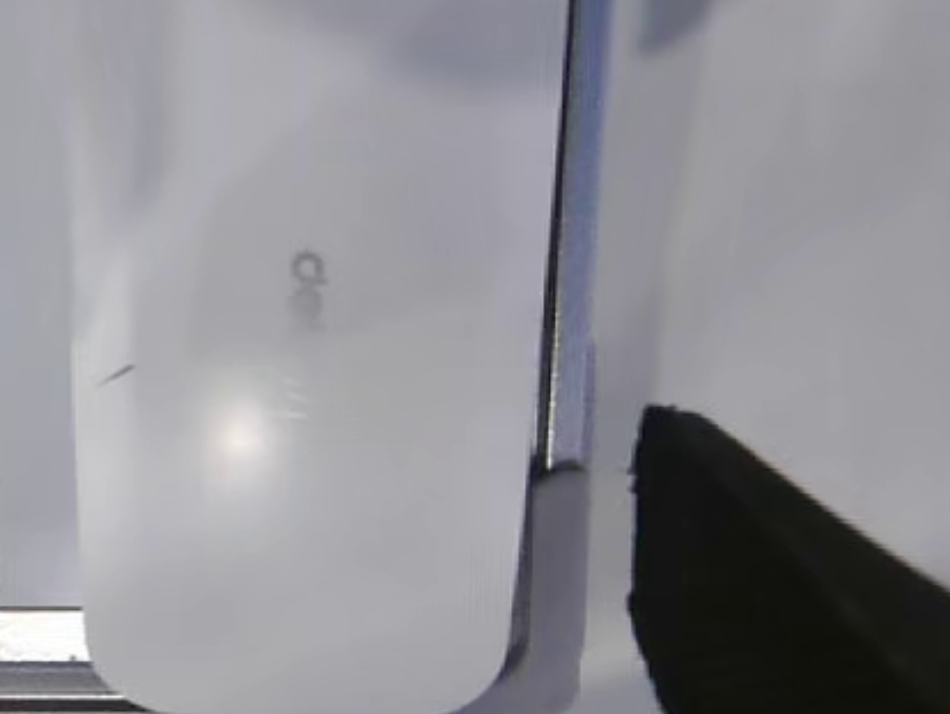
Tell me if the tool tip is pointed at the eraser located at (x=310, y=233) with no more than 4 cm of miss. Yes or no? yes
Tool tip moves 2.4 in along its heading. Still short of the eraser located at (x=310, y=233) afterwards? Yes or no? no
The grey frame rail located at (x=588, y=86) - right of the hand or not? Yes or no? yes
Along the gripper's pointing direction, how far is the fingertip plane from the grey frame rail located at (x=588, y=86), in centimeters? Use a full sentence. Depth-wise, along the approach, the grey frame rail located at (x=588, y=86) lies in front of the fingers by 6.3 cm.
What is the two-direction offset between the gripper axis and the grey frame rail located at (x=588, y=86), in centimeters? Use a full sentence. The alignment correction needed for the grey frame rail located at (x=588, y=86) in gripper coordinates is 4.3 cm to the right and 2.6 cm up.
